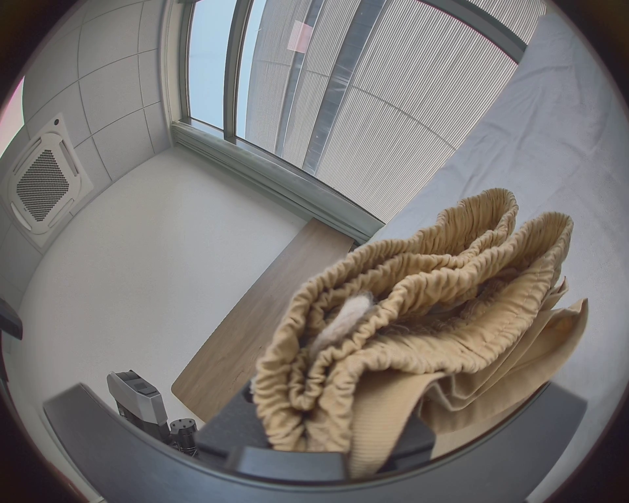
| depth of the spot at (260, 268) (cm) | 108.7 |
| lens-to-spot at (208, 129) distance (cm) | 138.5 |
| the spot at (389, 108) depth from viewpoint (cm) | 68.4 |
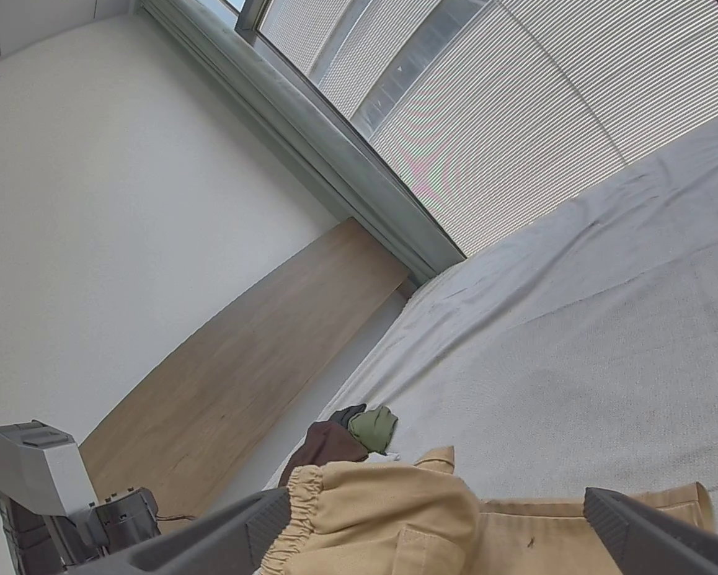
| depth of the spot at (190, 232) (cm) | 121.0 |
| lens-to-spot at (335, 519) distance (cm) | 15.9 |
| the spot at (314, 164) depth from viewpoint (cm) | 144.2 |
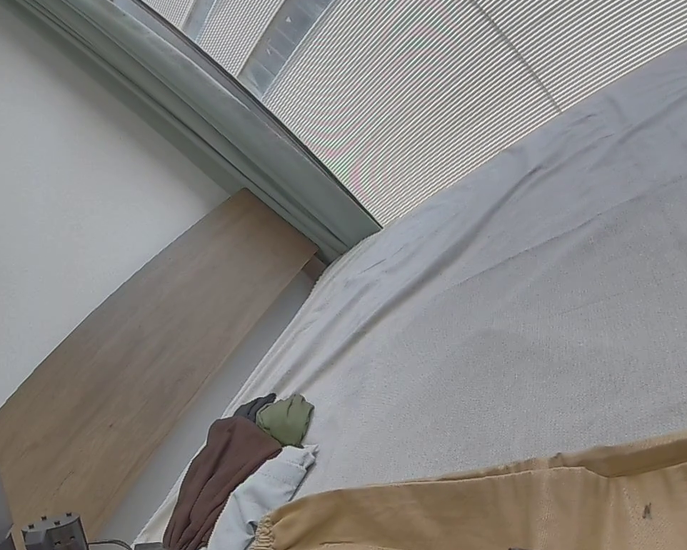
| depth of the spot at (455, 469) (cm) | 26.1 |
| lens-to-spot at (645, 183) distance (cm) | 36.4 |
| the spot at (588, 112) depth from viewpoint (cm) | 71.0 |
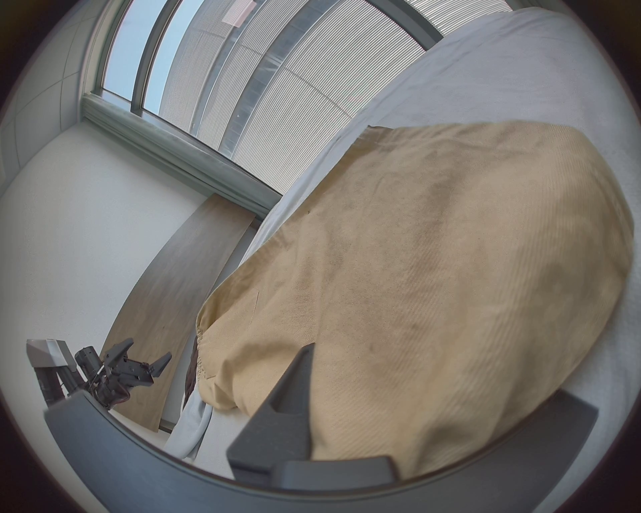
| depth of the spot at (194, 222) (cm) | 99.0 |
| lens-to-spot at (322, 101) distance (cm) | 75.3 |
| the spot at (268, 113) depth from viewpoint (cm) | 83.7 |
